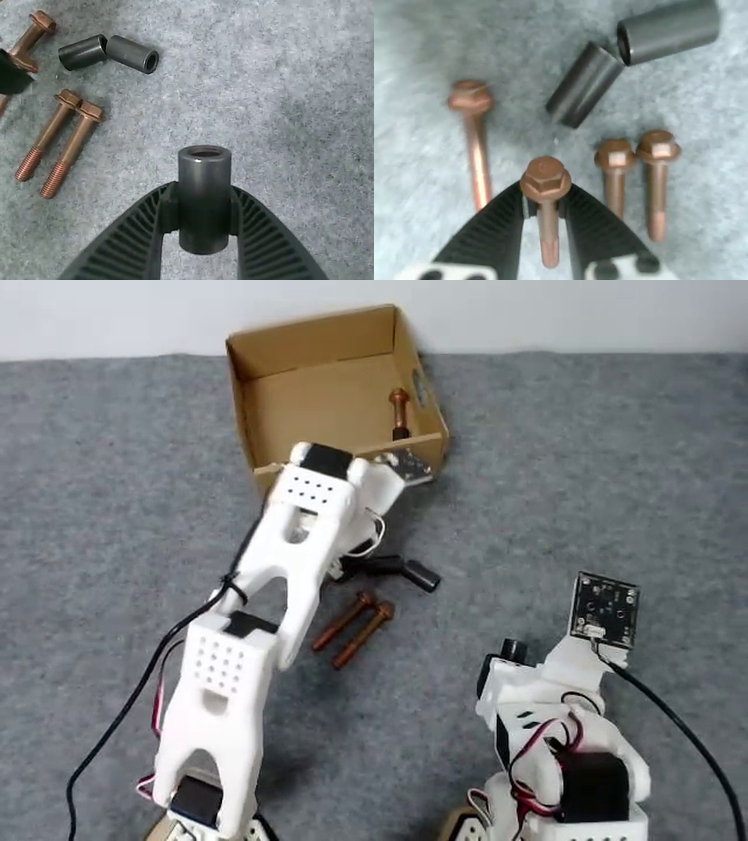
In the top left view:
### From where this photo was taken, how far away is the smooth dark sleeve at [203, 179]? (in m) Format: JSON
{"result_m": 0.113}

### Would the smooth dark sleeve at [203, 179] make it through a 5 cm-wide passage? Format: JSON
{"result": true}

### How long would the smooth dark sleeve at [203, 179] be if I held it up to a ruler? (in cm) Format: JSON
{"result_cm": 4.1}

